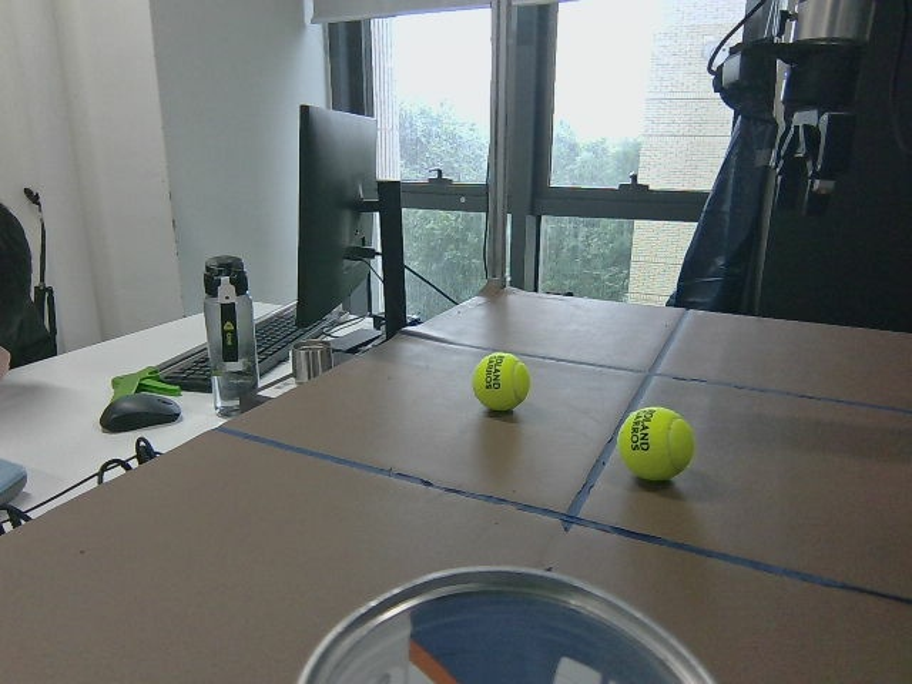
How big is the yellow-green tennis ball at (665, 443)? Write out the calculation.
True size ~ 6.6 cm
Edges: (619, 443), (693, 443)
Apparent size = 693 - 619 = 74 px
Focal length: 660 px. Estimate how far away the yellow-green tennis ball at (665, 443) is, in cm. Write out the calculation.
Distance = focal length * true size / apparent size = 660 * 6.6 / 74 = 58.9 cm
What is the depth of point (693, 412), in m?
0.796
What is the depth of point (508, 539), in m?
0.532
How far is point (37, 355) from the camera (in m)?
1.296
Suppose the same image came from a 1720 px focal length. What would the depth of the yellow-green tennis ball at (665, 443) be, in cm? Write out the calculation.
Distance = focal length * true size / apparent size = 1720 * 6.6 / 74 = 153.4 cm
